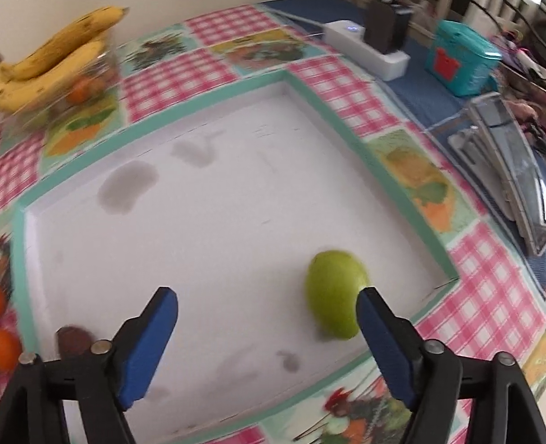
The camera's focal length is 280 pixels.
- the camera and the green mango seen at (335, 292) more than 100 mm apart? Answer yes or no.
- yes
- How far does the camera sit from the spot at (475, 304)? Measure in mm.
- 166 mm
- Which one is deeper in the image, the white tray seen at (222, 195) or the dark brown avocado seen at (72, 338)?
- the white tray
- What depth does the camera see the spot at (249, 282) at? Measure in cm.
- 18 cm
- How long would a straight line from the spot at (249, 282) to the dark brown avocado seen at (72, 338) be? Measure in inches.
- 5 in
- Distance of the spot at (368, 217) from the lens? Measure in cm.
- 20 cm
